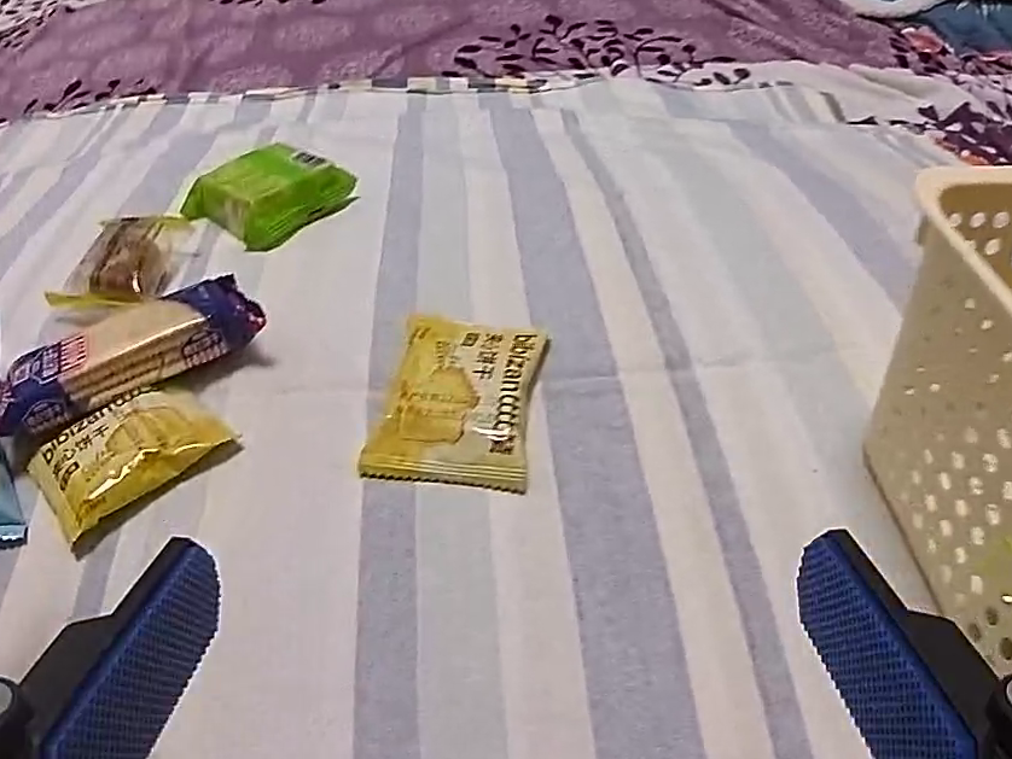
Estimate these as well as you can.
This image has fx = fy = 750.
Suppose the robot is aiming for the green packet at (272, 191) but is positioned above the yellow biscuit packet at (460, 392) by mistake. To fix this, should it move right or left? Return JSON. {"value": "left"}
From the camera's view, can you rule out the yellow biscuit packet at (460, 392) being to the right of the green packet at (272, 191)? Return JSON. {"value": "no"}
